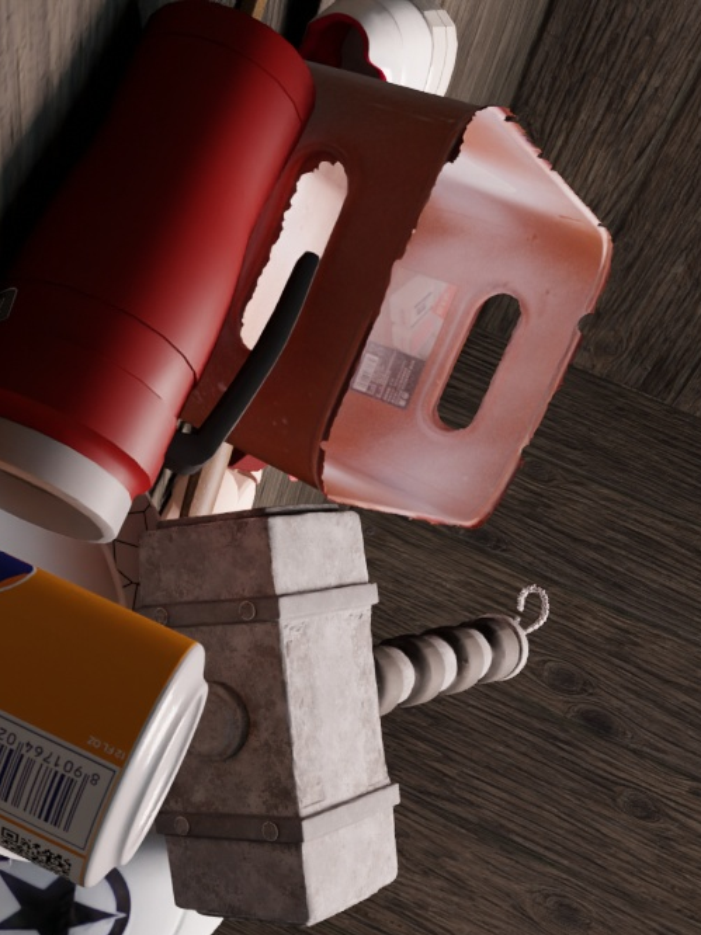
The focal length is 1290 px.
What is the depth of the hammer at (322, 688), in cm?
66.5
